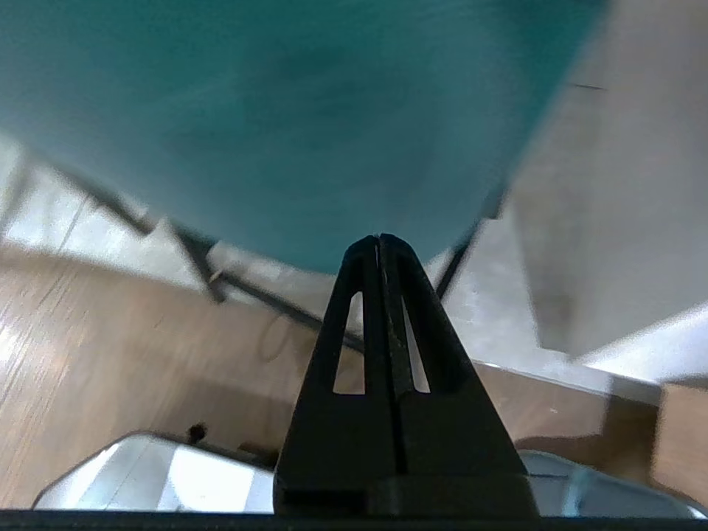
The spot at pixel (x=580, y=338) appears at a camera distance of 67cm.
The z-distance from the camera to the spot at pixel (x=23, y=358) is 89cm.
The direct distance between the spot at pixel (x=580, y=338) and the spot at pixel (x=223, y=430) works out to 59cm.
